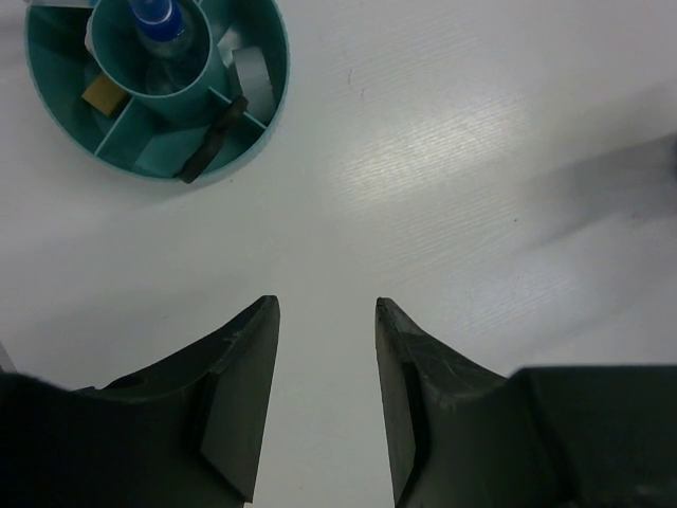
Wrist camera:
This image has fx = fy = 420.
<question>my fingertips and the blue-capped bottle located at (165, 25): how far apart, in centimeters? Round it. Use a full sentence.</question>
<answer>Measured from the fingertips, the blue-capped bottle located at (165, 25) is 17 centimeters away.</answer>
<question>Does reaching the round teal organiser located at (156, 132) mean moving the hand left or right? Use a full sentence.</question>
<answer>The lateral correction needed for the round teal organiser located at (156, 132) is to the left.</answer>
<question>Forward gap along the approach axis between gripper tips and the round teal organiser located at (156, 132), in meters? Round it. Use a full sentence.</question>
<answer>For the fingertips to be even with the round teal organiser located at (156, 132), the arm must advance 0.18 meters.</answer>
